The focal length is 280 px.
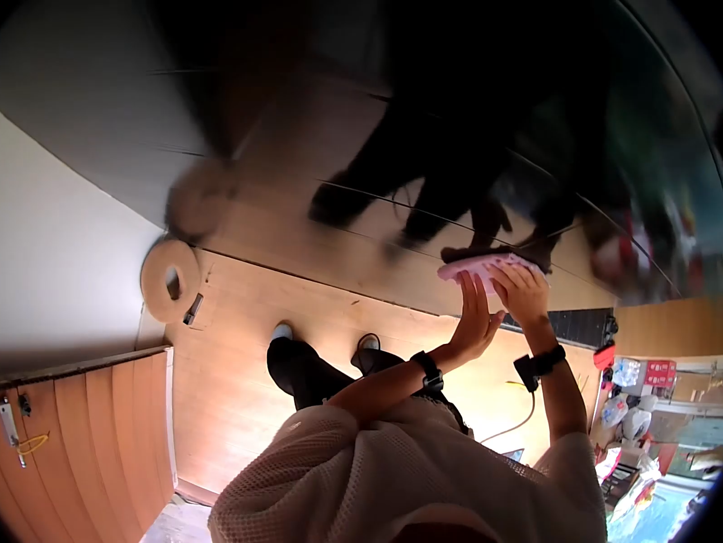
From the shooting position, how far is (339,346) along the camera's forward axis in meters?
1.24

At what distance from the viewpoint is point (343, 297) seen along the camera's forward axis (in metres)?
1.29

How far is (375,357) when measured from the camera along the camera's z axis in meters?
1.18

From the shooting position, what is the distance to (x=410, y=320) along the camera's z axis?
1.35m

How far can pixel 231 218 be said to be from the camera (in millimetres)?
1160

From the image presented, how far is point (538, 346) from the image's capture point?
0.38 m

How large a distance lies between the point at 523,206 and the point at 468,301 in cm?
185.5

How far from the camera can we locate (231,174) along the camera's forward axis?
111.5 cm

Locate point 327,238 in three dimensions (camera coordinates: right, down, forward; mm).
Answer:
(-158, -156, 1289)

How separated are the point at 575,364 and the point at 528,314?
186.1 centimetres

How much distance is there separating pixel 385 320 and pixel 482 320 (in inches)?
35.66

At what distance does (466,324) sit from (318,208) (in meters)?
0.92

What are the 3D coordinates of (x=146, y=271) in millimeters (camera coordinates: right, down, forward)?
(-805, -1, 817)

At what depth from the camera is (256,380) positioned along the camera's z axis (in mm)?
1204

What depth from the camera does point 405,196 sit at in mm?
776

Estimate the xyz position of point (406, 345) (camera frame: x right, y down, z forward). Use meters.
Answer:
(0.224, 0.362, 1.330)
